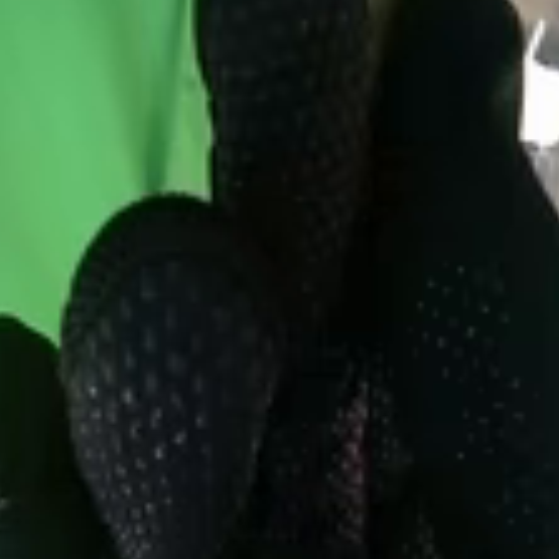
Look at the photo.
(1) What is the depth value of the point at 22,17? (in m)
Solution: 1.04 m
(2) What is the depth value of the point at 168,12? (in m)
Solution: 1.26 m
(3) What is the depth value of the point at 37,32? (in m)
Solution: 1.07 m
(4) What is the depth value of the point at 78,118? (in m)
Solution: 1.14 m
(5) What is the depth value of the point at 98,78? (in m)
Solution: 1.16 m
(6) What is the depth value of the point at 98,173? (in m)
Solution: 1.19 m
